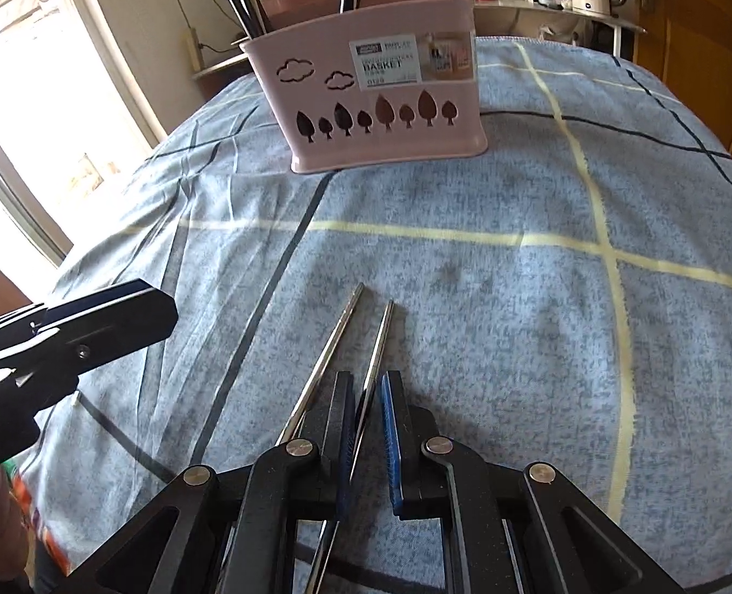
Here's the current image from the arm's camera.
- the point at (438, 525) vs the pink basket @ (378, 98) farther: pink basket @ (378, 98)
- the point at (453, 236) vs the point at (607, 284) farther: point at (453, 236)
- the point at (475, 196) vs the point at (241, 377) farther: point at (475, 196)
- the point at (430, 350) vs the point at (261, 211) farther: point at (261, 211)
